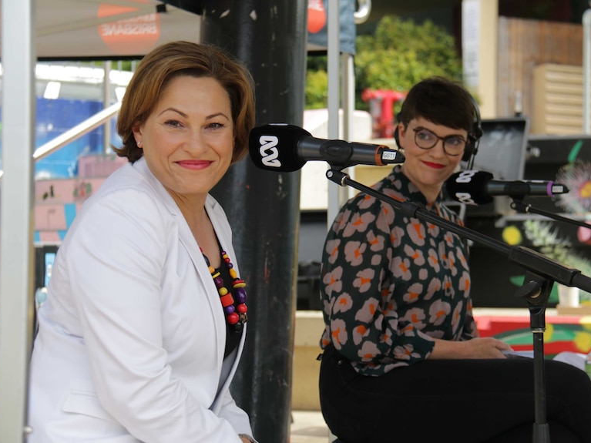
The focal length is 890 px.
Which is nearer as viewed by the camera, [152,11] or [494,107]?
[152,11]

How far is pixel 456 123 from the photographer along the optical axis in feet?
8.78

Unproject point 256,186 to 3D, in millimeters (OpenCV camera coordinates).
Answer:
(-135, -121, 3112)

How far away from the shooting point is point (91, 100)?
645cm

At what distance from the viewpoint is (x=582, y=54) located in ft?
36.4

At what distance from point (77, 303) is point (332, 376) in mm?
1052

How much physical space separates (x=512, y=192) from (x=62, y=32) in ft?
8.73

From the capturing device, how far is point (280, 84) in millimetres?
3109

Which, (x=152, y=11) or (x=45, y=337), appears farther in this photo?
(x=152, y=11)

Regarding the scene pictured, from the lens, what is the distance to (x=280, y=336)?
3.15m

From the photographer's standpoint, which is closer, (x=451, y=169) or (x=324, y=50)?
(x=451, y=169)

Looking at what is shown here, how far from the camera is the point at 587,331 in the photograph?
4.86 m

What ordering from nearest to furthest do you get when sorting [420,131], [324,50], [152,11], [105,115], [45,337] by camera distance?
[45,337] → [420,131] → [152,11] → [324,50] → [105,115]

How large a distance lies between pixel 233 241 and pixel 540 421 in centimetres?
156

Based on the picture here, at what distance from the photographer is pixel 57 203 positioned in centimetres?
650

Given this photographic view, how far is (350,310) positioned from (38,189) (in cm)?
470

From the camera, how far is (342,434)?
2416 mm

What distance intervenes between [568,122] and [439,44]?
6.69ft

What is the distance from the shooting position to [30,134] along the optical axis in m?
1.49

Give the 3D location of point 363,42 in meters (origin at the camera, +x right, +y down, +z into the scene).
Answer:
(0.88, -2.32, 11.56)

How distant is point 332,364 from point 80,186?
170 inches

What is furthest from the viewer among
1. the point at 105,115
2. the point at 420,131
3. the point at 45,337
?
the point at 105,115

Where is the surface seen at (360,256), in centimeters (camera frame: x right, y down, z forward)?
(18, 10, 240)
